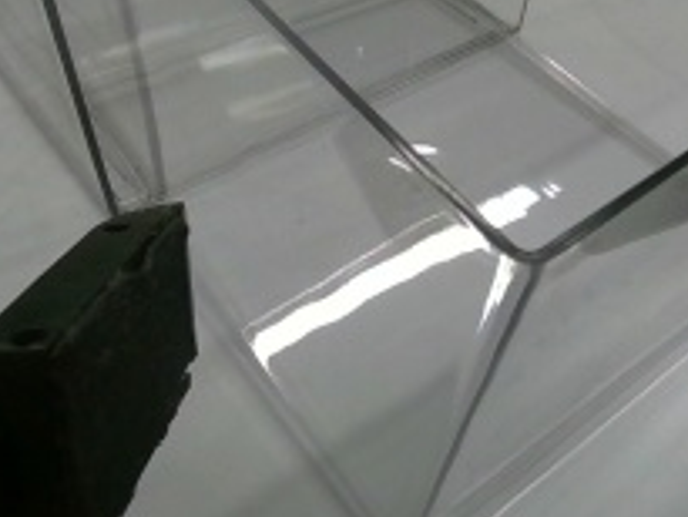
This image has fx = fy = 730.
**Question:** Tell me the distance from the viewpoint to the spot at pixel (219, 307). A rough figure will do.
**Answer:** 7 in.

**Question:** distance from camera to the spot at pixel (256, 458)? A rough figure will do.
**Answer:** 6 in.

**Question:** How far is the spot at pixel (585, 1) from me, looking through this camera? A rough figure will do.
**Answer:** 11 in.

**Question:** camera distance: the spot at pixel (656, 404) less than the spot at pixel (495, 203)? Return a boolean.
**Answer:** True

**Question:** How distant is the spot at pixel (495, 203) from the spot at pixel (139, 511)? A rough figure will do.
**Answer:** 5 in.

